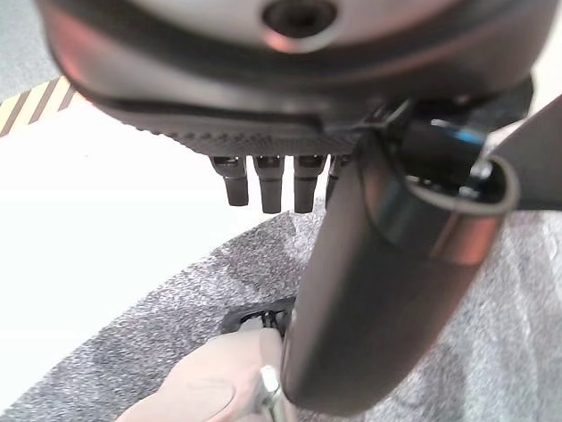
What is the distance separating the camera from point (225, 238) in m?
0.490

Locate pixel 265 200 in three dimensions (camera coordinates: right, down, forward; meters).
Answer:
(-0.011, -0.007, 0.182)

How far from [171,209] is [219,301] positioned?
188 millimetres

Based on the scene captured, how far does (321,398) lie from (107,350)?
48.9cm

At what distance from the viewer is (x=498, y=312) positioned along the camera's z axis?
0.485m

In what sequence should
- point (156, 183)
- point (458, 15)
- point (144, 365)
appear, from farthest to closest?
1. point (156, 183)
2. point (144, 365)
3. point (458, 15)

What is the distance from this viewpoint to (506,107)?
5.2 cm

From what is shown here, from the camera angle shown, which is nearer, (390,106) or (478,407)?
(390,106)

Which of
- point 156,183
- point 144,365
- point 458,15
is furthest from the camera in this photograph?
point 156,183

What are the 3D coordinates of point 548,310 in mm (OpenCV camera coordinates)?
(526, 195, 493)

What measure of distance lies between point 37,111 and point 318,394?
27.97 inches

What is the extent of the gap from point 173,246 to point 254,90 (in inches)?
18.71

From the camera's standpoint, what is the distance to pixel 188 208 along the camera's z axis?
0.501 m

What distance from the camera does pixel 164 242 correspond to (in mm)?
482

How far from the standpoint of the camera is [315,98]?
0.052m

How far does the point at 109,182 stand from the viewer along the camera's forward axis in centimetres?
50.5

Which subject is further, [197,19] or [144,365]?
[144,365]

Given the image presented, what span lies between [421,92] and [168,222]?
1.638 feet

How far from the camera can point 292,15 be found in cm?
4.4

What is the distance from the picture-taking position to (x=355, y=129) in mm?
58

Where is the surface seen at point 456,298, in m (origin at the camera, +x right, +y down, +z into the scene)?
(0.033, 0.016, 0.048)

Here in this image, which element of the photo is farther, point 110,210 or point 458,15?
point 110,210

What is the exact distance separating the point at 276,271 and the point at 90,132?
0.441m
